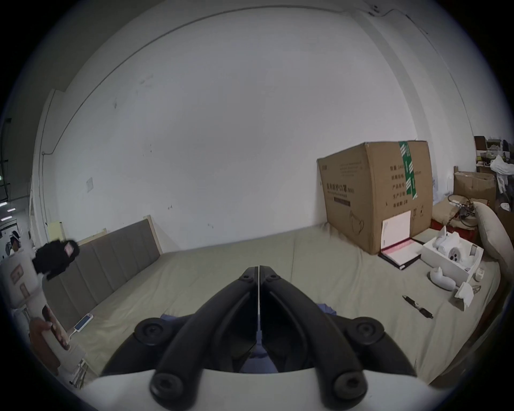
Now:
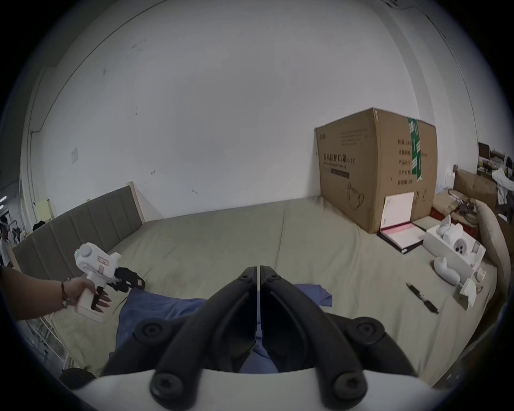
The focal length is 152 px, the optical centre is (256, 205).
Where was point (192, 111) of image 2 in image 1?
[203, 151]
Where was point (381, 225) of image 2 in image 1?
[382, 246]
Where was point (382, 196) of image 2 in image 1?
[379, 221]
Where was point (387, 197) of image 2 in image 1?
[384, 221]
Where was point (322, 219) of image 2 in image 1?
[329, 246]
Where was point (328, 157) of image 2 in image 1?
[331, 187]
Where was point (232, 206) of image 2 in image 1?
[246, 238]
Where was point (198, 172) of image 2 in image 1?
[213, 208]
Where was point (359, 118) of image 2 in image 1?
[354, 152]
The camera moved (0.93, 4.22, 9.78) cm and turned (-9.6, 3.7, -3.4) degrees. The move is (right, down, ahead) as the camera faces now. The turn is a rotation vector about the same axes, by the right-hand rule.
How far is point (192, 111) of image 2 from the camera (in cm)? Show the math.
In image 1: (203, 151)
Lens distortion: too large to triangulate
Depth ≈ 88.4 cm
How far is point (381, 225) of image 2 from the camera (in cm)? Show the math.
In image 1: (382, 246)
Lens distortion: too large to triangulate
Depth ≈ 49.5 cm
